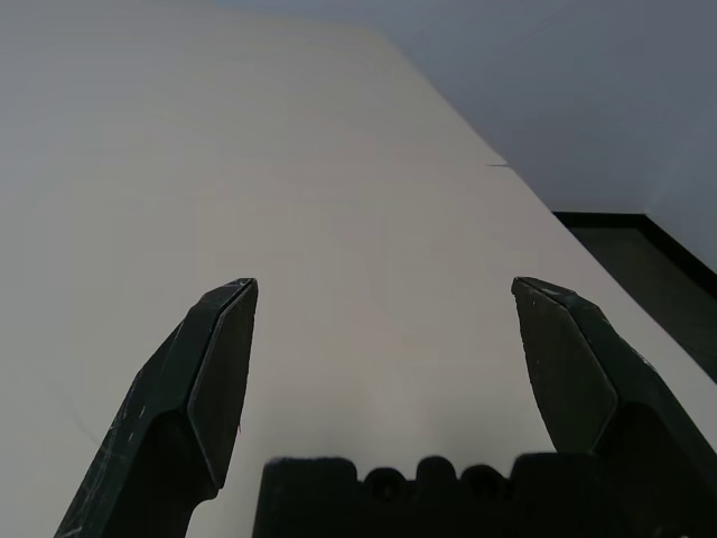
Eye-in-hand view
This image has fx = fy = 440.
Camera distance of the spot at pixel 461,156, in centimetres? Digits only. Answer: 46.3
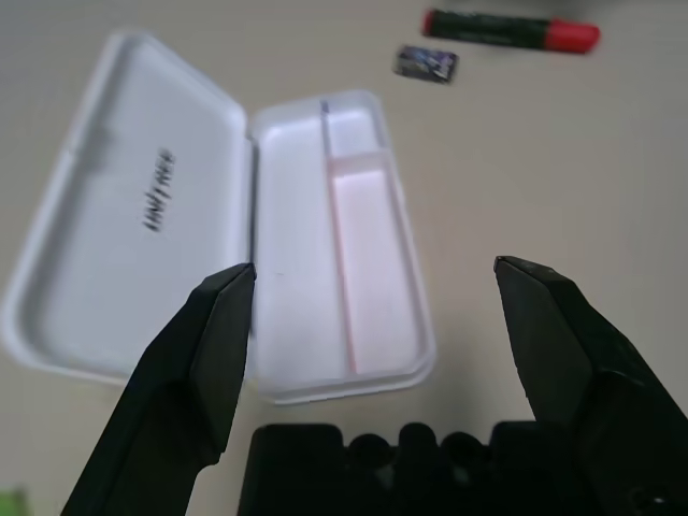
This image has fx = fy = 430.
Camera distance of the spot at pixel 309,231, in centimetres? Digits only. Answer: 23.1
